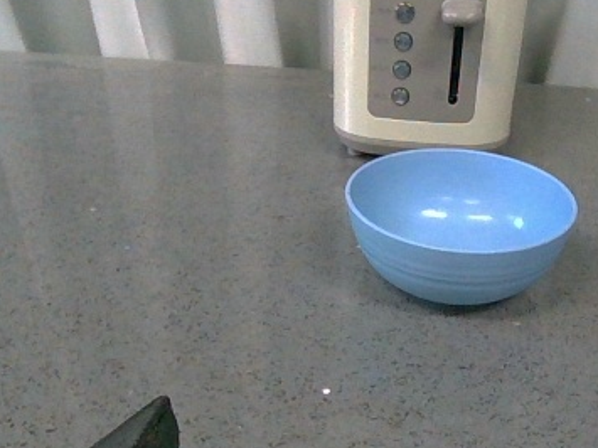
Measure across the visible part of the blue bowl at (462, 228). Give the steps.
Actual size ~ 12.3 cm
Edge pixels: (352, 226), (570, 226)
Apparent size = 570 - 352 = 218 px
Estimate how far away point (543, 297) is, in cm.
40.6
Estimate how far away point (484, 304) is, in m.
0.398
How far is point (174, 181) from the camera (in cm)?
52.8
